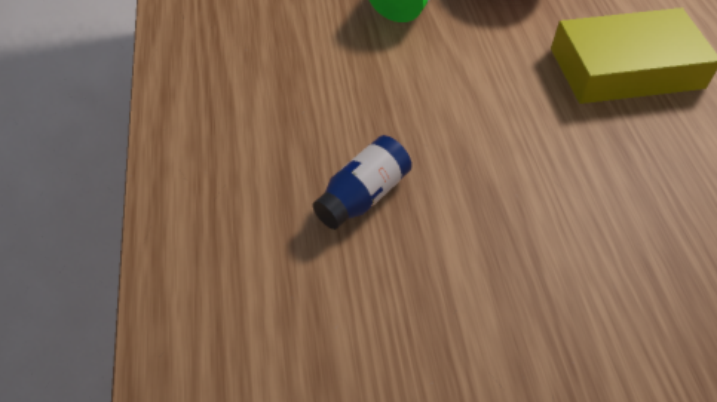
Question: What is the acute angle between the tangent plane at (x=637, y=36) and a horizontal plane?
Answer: 0°

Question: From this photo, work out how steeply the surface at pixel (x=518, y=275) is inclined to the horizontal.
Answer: 0°

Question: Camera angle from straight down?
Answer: 35°

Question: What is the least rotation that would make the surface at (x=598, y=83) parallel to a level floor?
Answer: 90°

